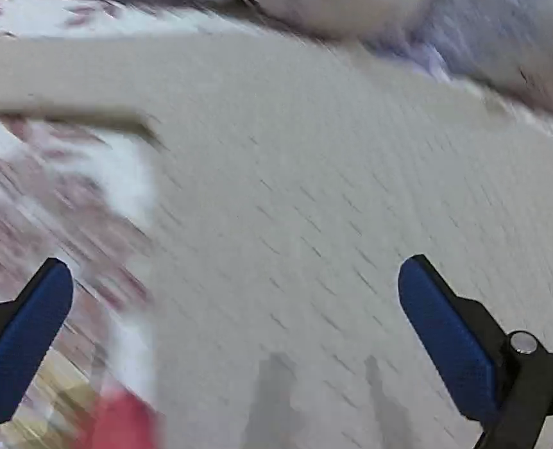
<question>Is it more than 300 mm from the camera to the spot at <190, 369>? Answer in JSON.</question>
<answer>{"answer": false}</answer>
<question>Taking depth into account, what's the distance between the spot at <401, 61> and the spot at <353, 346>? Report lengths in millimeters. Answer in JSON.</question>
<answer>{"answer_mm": 359}</answer>
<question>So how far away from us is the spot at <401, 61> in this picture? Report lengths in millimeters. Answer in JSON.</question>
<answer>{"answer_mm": 410}</answer>
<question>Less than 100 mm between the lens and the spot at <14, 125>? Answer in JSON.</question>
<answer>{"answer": false}</answer>
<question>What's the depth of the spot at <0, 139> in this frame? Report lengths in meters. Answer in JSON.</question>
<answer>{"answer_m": 0.174}</answer>
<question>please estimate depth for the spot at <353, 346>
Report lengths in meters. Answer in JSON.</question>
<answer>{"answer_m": 0.162}</answer>
